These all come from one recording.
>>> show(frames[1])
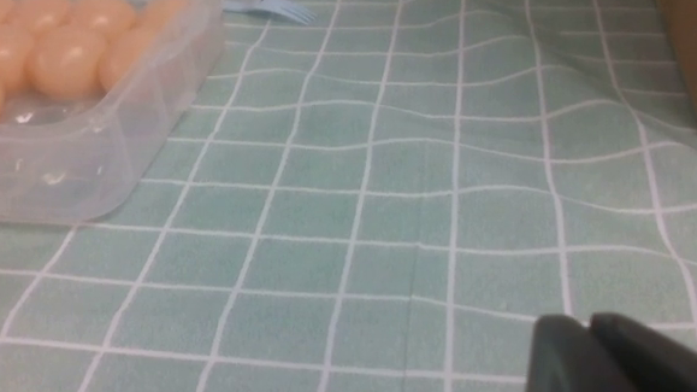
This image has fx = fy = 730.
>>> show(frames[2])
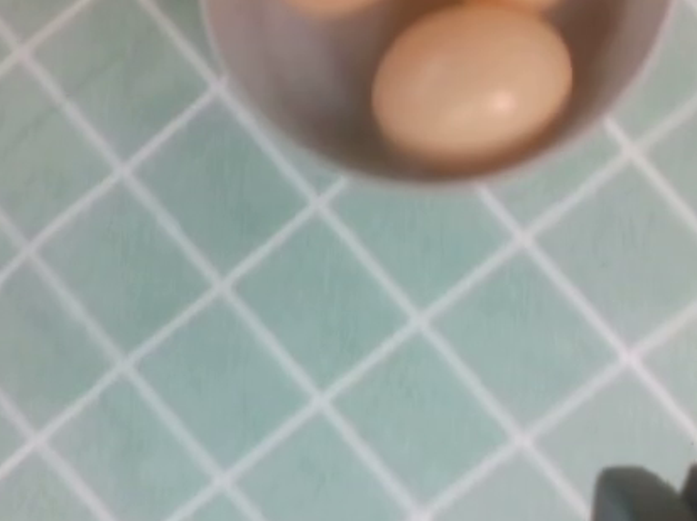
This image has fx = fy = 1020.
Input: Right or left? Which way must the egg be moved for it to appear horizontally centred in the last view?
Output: Left.
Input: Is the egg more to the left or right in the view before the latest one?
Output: Left.
